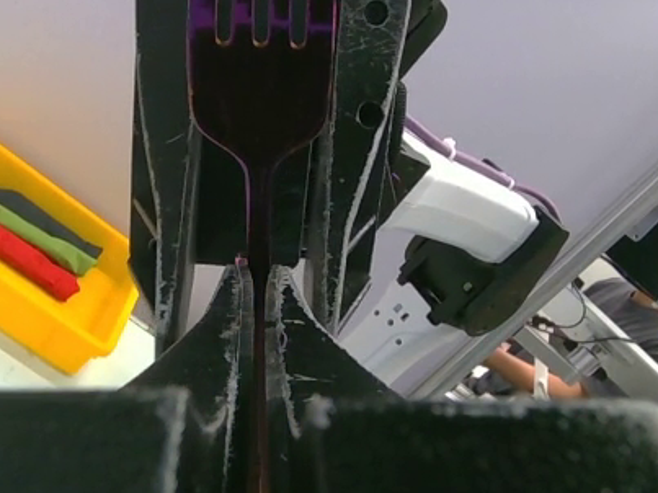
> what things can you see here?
a fork, black gripper fingers, a bin with folded cloths, a white robot arm, part of a person
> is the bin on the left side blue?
no, it's yellow
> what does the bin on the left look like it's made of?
it looks like it's made of plastic.
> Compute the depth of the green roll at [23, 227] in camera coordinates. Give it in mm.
I'd say 769 millimeters.
